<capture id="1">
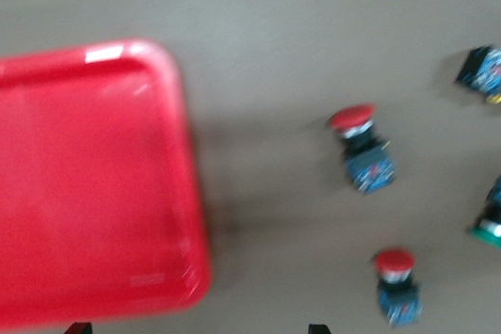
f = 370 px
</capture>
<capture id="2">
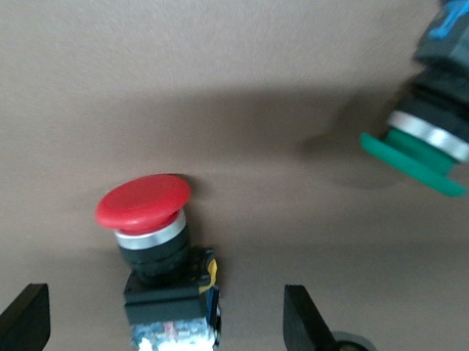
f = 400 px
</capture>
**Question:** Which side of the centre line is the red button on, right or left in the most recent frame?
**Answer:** left

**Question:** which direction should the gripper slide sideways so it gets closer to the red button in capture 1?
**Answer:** right

